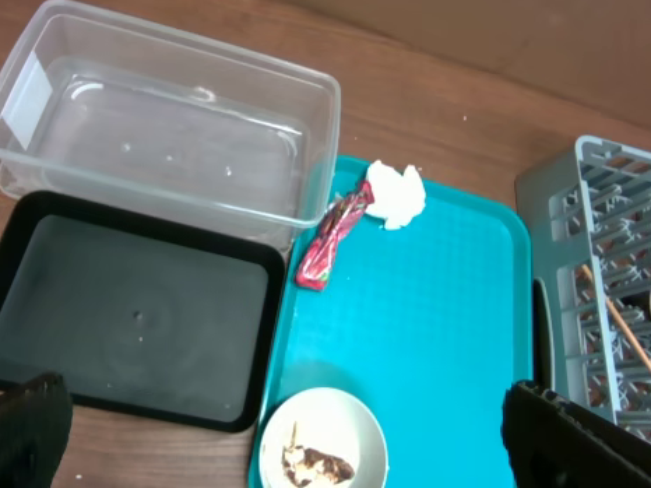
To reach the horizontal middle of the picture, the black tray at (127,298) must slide right.
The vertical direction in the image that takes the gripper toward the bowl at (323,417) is down.
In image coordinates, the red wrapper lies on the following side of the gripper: right.
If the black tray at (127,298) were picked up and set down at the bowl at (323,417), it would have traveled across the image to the right.
